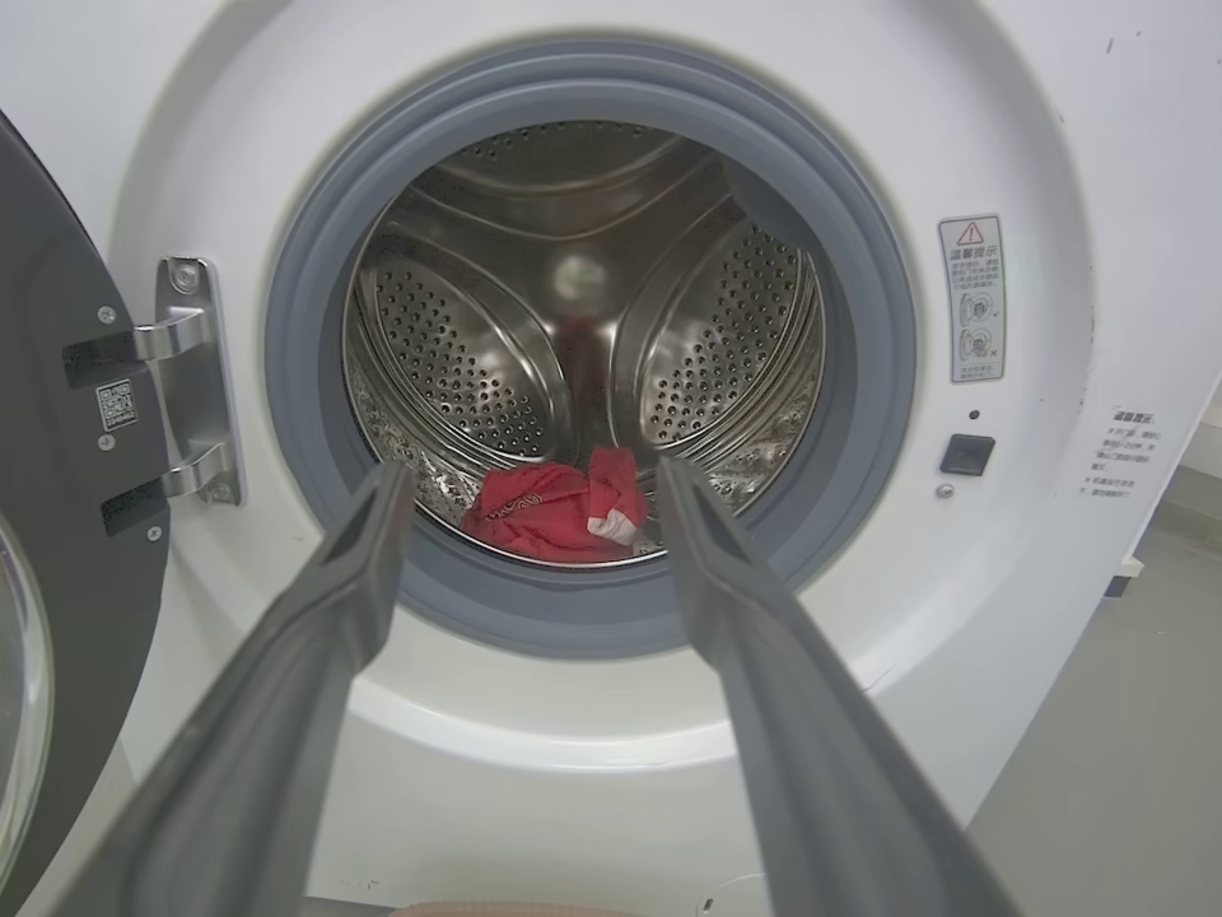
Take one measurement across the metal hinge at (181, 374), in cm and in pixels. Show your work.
Actual size ~ 12.5 cm
Edges: (166, 259), (197, 493)
Size in the image = sqrt((197 - 166)**2 + (493 - 259)**2) = 236 px
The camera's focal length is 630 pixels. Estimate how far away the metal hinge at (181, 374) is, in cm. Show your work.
Distance = focal length * actual size / size in the image = 630 * 12.5 / 236 = 33.4 cm
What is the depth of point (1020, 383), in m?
0.315
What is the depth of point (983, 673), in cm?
37.2
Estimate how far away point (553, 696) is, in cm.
42.9
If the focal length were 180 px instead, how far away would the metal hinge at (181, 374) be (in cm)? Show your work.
Distance = focal length * actual size / size in the image = 180 * 12.5 / 236 = 9.5 cm
